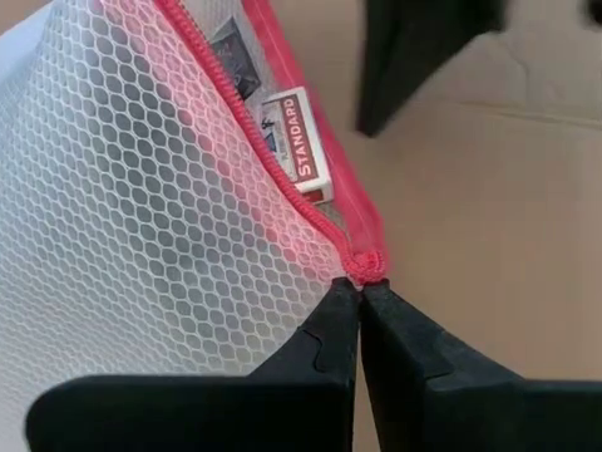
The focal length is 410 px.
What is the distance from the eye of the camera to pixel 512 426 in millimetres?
35

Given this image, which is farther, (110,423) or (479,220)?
(479,220)

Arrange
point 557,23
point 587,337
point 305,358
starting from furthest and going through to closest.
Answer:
point 557,23
point 587,337
point 305,358

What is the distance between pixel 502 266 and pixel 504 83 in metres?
0.122

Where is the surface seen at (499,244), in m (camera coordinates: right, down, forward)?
(0.102, 0.009, 0.206)

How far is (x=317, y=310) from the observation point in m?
0.084

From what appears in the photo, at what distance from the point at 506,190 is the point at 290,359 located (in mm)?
195

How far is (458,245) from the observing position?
0.208 meters

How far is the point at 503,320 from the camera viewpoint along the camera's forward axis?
190 millimetres

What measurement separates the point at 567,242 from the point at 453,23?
12.2cm

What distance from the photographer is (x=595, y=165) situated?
219 mm

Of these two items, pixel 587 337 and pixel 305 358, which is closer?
pixel 305 358

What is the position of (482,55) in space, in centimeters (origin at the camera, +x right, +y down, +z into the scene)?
(11.8, -11.0, 26.1)

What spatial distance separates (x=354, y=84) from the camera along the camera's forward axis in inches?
10.34

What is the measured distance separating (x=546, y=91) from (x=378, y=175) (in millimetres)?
119

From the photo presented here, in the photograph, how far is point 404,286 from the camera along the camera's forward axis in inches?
7.96

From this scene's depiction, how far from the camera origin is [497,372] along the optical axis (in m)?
0.059
